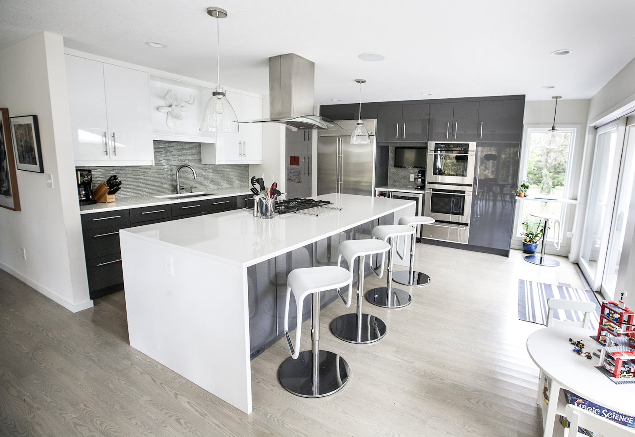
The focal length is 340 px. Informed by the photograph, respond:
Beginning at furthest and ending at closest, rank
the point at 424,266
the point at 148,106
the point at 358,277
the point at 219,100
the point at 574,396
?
the point at 424,266 > the point at 148,106 > the point at 358,277 > the point at 219,100 > the point at 574,396

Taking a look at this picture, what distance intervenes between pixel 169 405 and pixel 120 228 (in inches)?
84.5

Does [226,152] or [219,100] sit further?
[226,152]

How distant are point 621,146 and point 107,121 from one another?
5.41 meters

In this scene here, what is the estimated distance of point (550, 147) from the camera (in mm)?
5254

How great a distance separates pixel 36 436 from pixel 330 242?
233 cm

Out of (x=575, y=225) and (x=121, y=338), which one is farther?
(x=575, y=225)

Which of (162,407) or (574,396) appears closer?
(574,396)

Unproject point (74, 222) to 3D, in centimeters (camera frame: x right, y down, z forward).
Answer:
(-217, 4, 301)

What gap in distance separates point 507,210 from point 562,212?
99 cm

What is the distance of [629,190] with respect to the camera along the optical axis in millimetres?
3307

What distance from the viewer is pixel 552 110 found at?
5137 mm

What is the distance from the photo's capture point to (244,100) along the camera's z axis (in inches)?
199

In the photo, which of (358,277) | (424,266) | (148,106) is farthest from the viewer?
(424,266)

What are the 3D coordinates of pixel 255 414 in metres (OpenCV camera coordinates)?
(-0.35, 1.11, 1.91)

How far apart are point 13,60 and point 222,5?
2.41 meters

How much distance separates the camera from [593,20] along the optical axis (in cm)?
220

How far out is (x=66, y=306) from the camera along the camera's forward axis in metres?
3.15

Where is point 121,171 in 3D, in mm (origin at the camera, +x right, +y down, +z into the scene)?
(-2304, -550, 3979)

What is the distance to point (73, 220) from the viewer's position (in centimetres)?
301

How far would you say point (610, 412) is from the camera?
1380 millimetres

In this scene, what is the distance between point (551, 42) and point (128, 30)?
10.7 feet

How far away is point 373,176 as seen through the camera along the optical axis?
5996 millimetres
